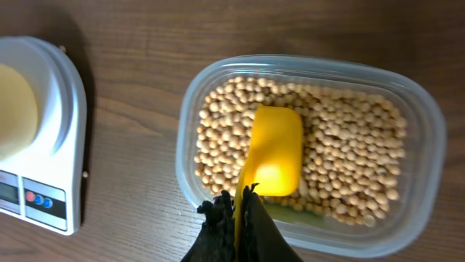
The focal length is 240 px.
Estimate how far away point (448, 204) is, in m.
0.193
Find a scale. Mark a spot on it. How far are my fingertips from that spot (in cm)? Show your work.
Where the fingertips would meet: pixel (229, 216), depth ≈ 9.5 cm
Scale: pixel (41, 172), depth ≈ 27.0 cm
Forward = object depth − fingertip depth = 27.0 − 9.5 = 17.5 cm
Right of the fingertips ≈ -21.9 cm
Down from the fingertips ≈ 1.4 cm
Straight-line distance = √(forward² + right² + down²) = √(17.5² + (-21.9)² + 1.4²) = 28.1 cm
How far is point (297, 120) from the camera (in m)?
0.158
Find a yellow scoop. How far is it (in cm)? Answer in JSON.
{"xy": [273, 163], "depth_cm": 14.7}
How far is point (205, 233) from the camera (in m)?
0.070
